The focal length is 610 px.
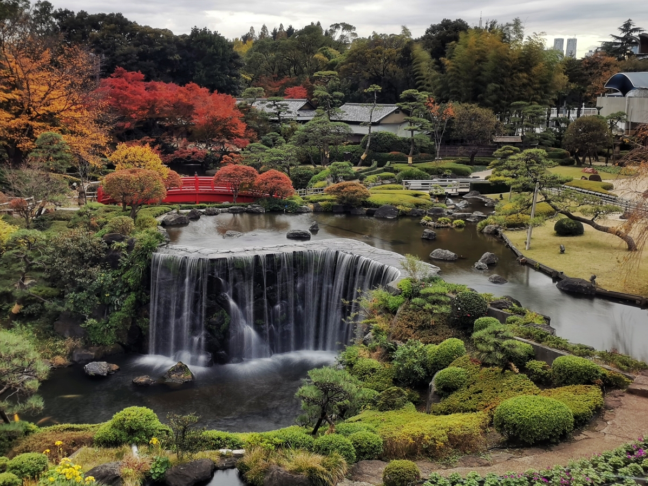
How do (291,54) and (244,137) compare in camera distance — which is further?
(291,54)

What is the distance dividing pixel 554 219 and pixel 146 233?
19.9m

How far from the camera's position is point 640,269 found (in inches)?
913

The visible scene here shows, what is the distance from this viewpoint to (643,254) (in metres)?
25.0

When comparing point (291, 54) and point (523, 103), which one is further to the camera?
point (291, 54)

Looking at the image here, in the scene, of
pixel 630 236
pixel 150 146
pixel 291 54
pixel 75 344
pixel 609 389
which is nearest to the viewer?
pixel 609 389

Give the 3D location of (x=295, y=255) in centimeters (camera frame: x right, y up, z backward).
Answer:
(-107, -43, -2196)

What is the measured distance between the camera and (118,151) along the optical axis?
91.1 feet

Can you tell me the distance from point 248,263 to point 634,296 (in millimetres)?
12846

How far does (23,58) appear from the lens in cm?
2698

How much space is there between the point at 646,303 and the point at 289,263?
1171 centimetres

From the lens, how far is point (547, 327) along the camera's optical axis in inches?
665

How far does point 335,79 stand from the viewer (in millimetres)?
59737

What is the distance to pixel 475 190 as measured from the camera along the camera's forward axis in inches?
1586

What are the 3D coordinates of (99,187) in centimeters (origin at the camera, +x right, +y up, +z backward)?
(-1115, 277, -2944)

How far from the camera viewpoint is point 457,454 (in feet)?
37.0

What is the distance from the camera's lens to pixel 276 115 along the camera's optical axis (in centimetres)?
5085

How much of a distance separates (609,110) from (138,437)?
159ft

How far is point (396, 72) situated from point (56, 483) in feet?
179

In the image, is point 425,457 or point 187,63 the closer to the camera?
point 425,457

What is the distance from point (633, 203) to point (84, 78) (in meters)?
27.2

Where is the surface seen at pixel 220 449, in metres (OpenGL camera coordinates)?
(-2.00, -3.95, -11.50)

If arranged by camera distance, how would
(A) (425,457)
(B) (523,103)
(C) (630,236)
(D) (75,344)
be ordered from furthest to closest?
1. (B) (523,103)
2. (C) (630,236)
3. (D) (75,344)
4. (A) (425,457)
